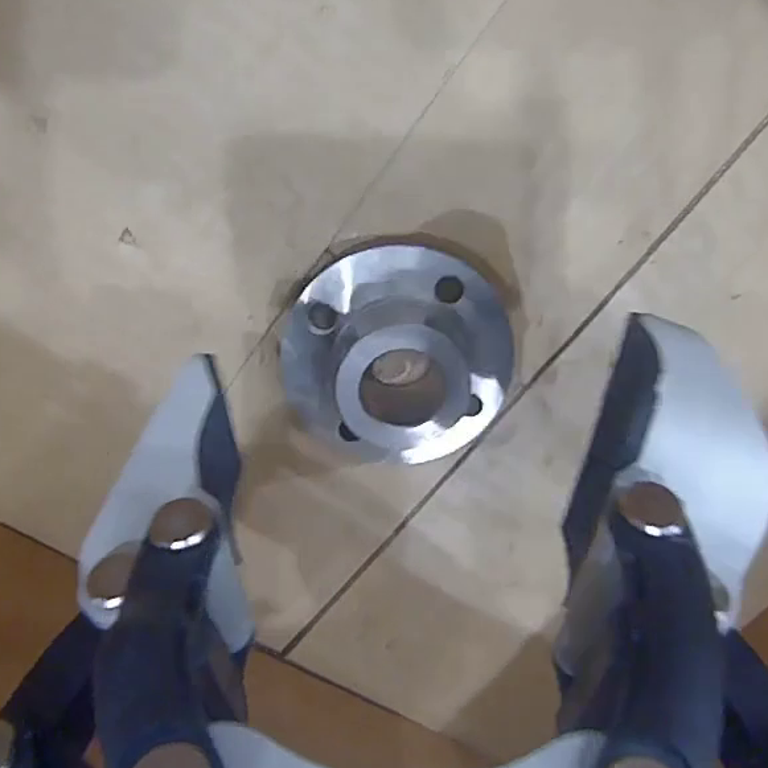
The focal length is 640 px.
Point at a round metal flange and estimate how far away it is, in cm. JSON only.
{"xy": [395, 343], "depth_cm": 14.4}
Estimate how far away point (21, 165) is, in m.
0.133
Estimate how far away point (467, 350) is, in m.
0.149
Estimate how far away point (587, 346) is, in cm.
15.7
